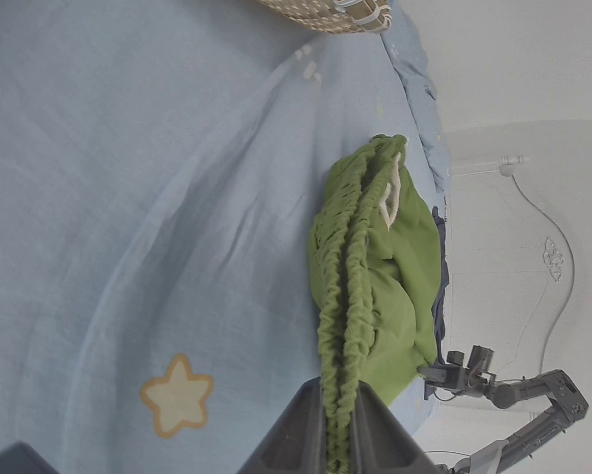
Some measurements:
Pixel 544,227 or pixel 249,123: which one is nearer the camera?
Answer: Pixel 249,123.
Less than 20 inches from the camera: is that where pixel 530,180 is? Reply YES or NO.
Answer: NO.
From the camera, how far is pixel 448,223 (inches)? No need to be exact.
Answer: ~43 inches.
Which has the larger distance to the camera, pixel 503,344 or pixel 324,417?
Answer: Pixel 503,344.
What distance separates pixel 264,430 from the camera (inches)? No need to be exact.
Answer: ~4 inches.
